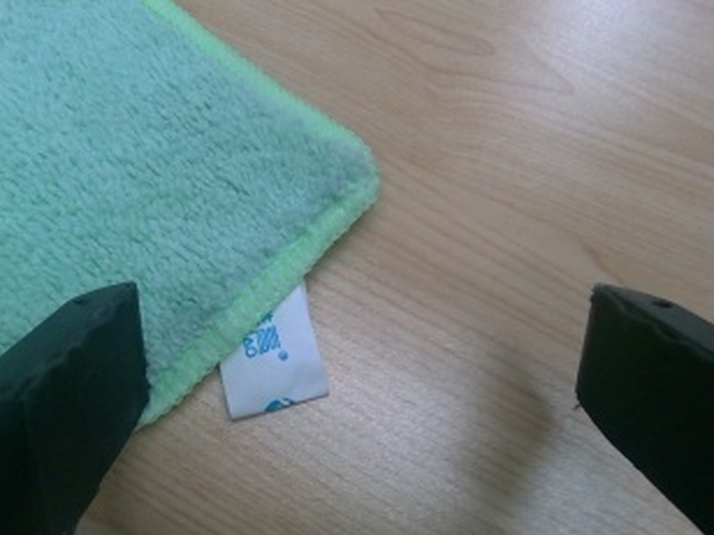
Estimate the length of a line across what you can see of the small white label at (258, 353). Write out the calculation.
True size ≈ 2.0 cm
Edge pixels: (220, 363), (315, 340)
Size in pixels = √((315 - 220)² + (363 - 340)²) = 98 px
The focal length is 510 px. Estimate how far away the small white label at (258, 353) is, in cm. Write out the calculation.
Distance from the camera = focal length × true size / size in pixels = 510 × 2.0 / 98 = 10.4 cm
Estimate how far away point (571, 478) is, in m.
0.10
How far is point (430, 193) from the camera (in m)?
0.12
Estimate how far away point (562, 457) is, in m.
0.10
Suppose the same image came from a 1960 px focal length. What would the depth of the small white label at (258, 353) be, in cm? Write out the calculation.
Distance from the camera = focal length × true size / size in pixels = 1960 × 2.0 / 98 = 40.0 cm
